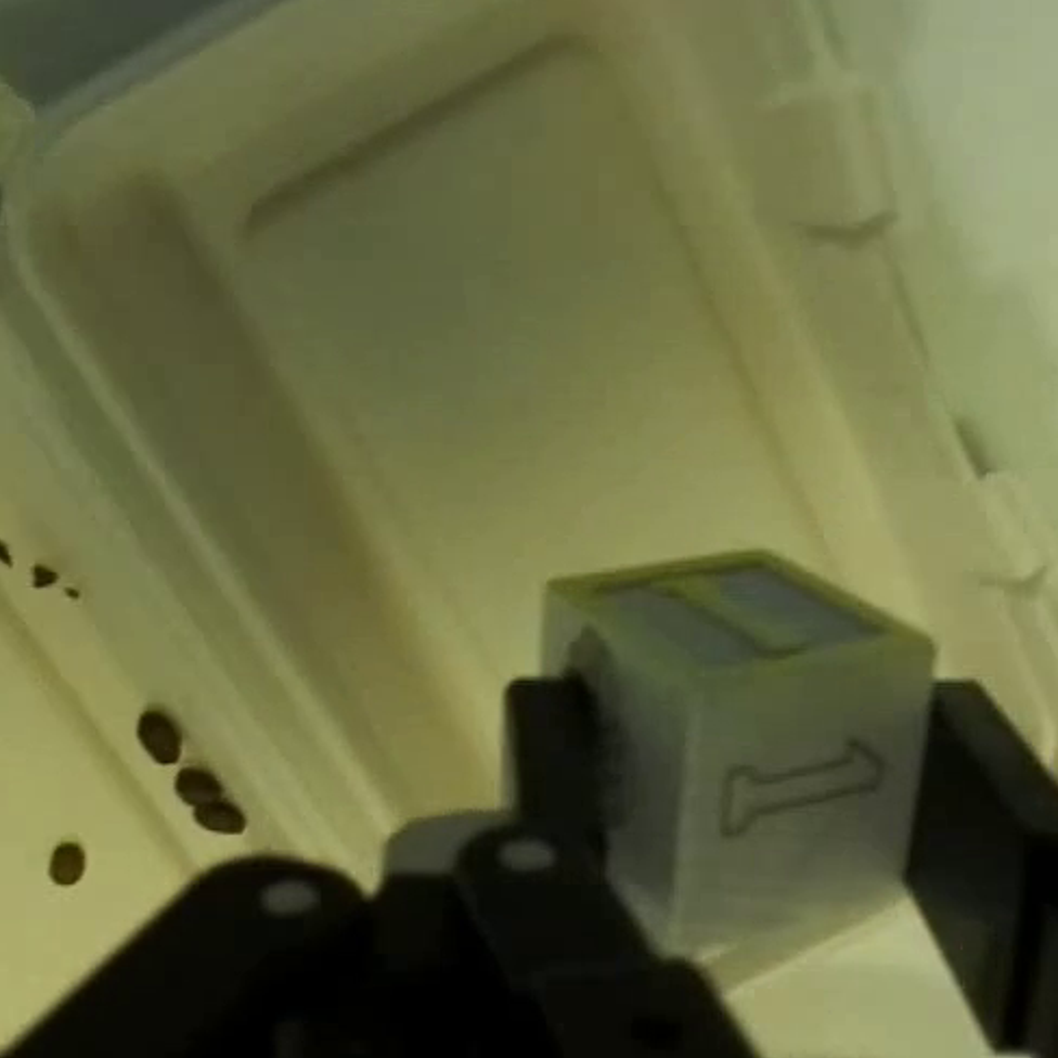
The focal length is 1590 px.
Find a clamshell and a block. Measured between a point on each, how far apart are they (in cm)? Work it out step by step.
Clamshell: pixel (137, 540), depth ≈ 28.6 cm
Block: pixel (757, 744), depth ≈ 15.6 cm
Gap in the image plane ≈ 9.1 cm
Depth gap = 28.6 - 15.6 = 13.0 cm
Total distance = sqrt(gap in the image plane^2 + depth gap^2) = sqrt(9.1^2 + 13.0^2) = 15.9 cm
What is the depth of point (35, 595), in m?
0.33
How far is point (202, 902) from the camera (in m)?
0.12
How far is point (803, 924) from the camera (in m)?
0.17
